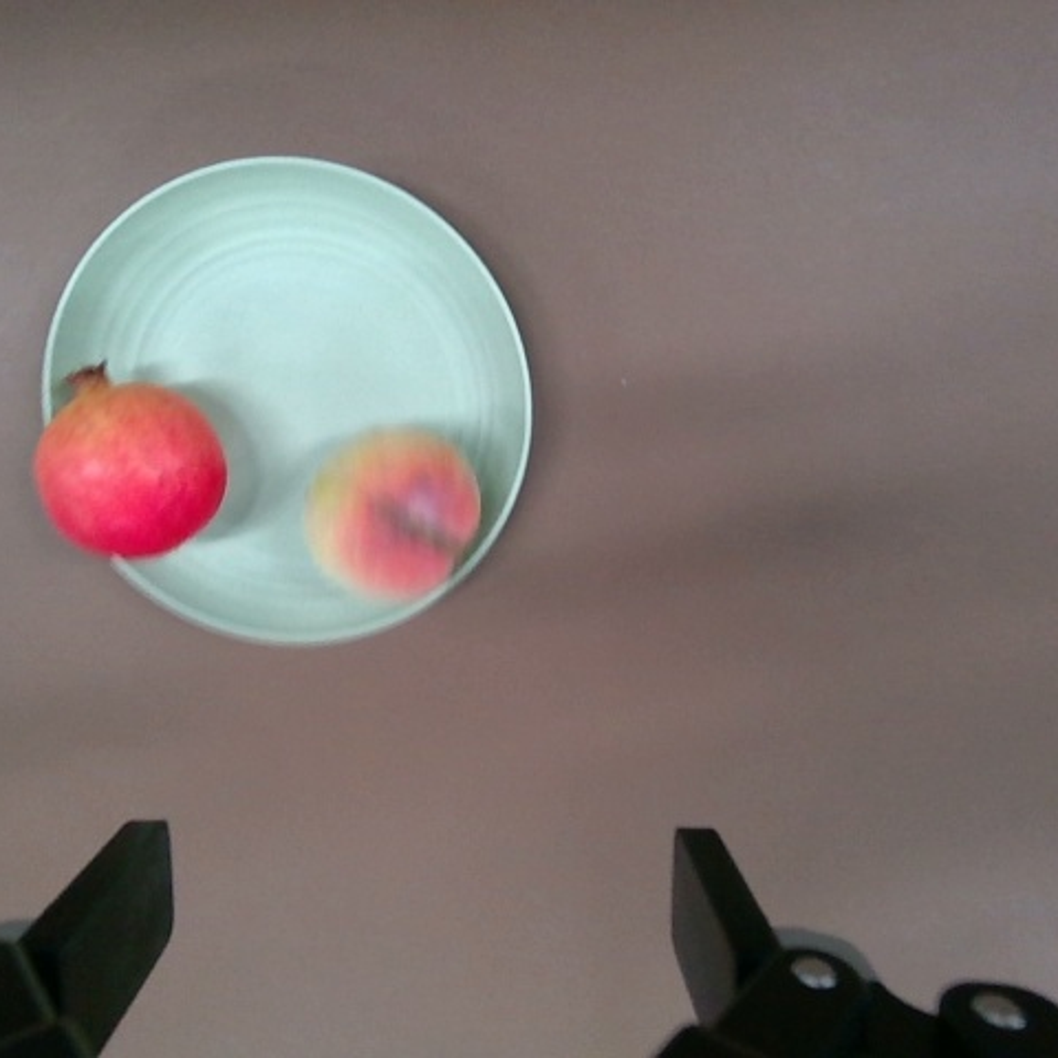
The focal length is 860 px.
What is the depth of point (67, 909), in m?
0.119
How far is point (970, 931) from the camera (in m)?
0.510
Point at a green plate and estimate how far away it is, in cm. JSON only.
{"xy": [292, 292], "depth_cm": 40.9}
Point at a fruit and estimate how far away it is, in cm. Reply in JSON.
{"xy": [131, 461], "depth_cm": 35.8}
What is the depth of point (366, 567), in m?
0.392
